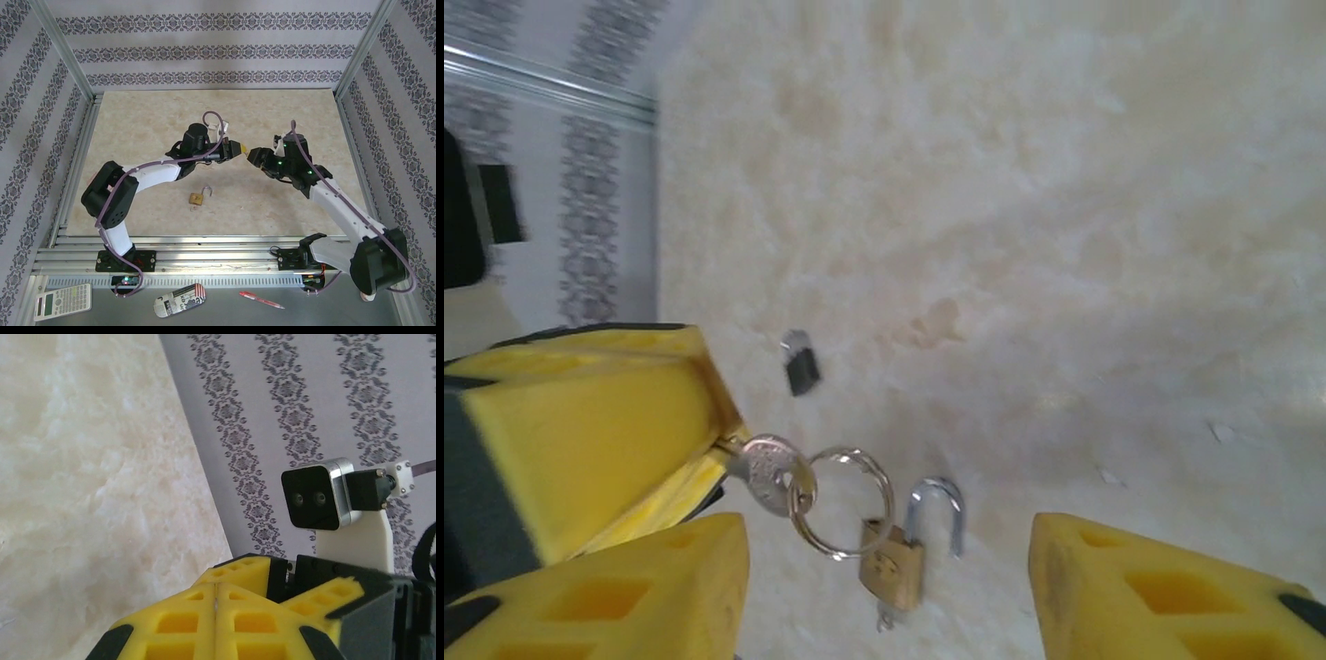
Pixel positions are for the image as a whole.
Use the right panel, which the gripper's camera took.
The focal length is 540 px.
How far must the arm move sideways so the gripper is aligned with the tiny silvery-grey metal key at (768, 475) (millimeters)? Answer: Estimate: 23 millimeters to the left.
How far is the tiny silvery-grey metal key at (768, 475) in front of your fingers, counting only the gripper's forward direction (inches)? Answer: Still 0.5 inches.
